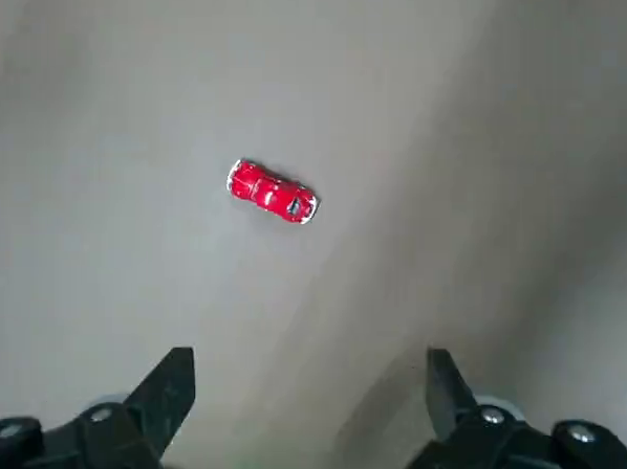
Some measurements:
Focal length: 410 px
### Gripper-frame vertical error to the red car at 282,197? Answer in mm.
For the arm to point straight at the red car at 282,197, its up/down shift in the tool frame is 39 mm up.

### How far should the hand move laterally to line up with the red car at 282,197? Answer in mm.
61 mm to the left to line up with the red car at 282,197.

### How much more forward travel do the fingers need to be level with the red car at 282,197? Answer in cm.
Estimated 35 cm.

